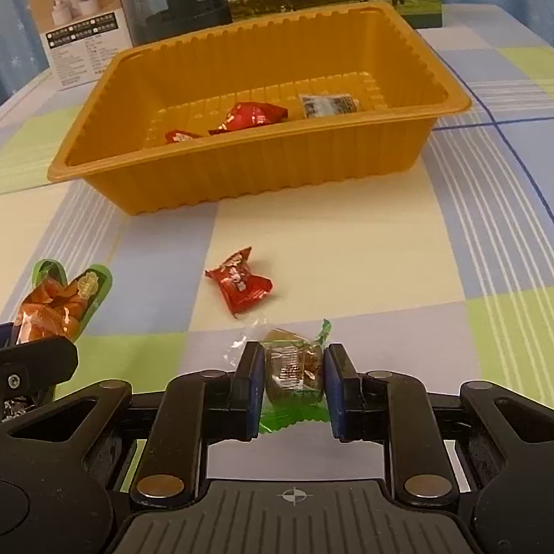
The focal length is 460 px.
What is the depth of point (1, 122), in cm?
53.6
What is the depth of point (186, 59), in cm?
40.7
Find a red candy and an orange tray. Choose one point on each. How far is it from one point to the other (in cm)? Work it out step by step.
Red candy: at (241, 290), depth ≈ 24.0 cm
Orange tray: at (360, 50), depth ≈ 40.7 cm
Difference across the image ≈ 23.0 cm
Depth difference = 40.7 - 24.0 = 16.7 cm
Distance = √(difference across the image² + depth difference²) = √(23.0² + 16.7²) = 28.4 cm
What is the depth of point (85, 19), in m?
0.52
